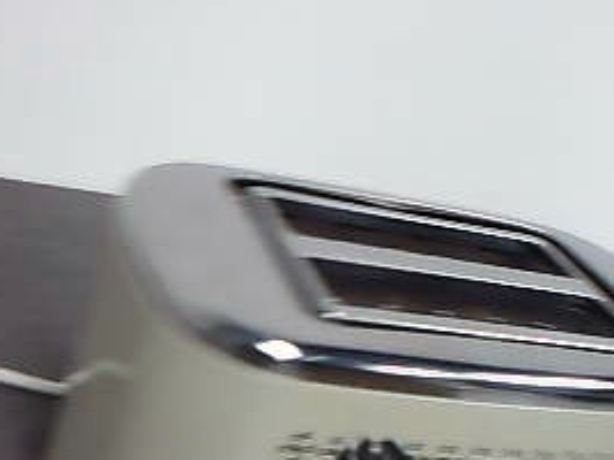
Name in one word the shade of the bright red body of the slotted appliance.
Cream
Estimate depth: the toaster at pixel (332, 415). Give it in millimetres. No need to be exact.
About 319 mm.
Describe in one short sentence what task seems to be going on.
The camera seems to be moving near a toaster, perhaps to use it, but no clear action is visible.
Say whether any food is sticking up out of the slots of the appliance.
No, nothing is sticking up.
